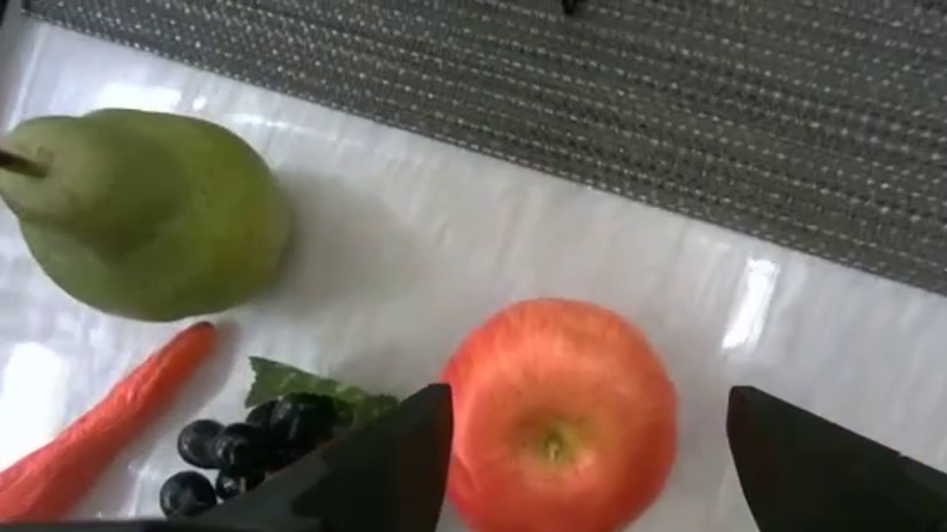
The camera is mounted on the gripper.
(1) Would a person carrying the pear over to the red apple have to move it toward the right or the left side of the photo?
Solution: right
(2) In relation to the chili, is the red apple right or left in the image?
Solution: right
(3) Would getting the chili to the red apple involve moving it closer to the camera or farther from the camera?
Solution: closer
